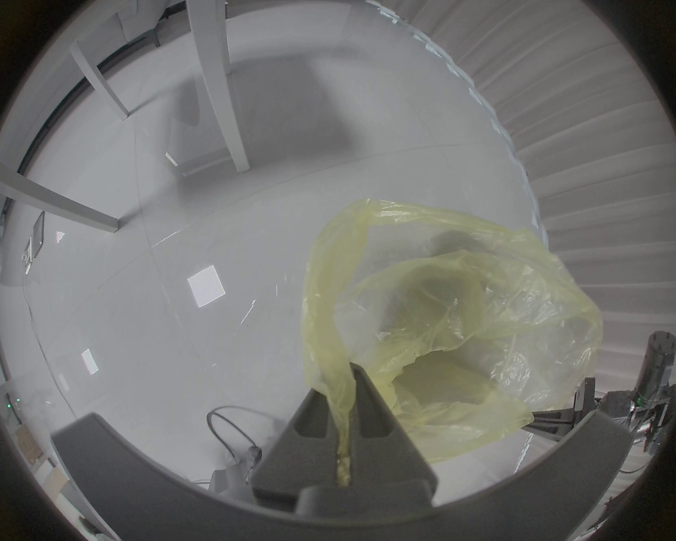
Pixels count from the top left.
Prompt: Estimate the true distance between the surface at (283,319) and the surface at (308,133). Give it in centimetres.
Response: 40.7 centimetres

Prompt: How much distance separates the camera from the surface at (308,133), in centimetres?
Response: 35.3 centimetres

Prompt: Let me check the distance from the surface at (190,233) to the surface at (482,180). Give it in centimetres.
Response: 87.5 centimetres

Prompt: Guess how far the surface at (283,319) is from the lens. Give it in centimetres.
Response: 33.1 centimetres

